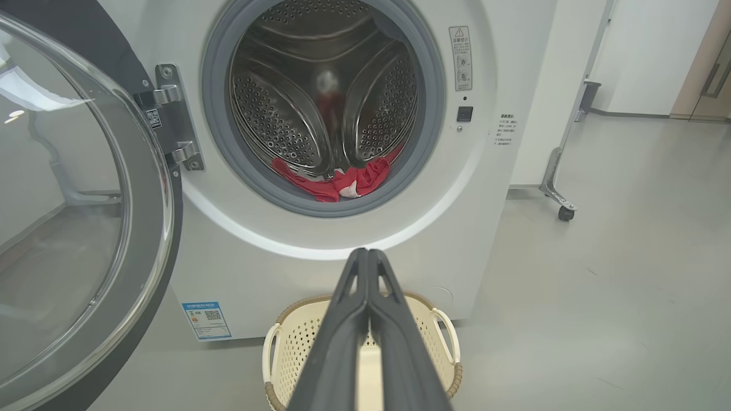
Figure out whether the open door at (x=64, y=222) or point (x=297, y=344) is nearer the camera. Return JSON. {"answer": "open door at (x=64, y=222)"}
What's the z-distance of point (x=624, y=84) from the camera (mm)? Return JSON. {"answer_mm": 2680}
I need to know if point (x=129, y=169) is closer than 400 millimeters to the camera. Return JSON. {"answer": true}
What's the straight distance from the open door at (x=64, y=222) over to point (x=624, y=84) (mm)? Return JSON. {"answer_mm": 3726}
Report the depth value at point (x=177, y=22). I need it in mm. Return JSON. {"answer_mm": 374}
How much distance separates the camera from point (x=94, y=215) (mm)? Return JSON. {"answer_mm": 278}
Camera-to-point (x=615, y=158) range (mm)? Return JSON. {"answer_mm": 1825}
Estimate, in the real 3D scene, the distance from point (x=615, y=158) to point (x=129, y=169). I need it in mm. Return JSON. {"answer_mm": 2357}
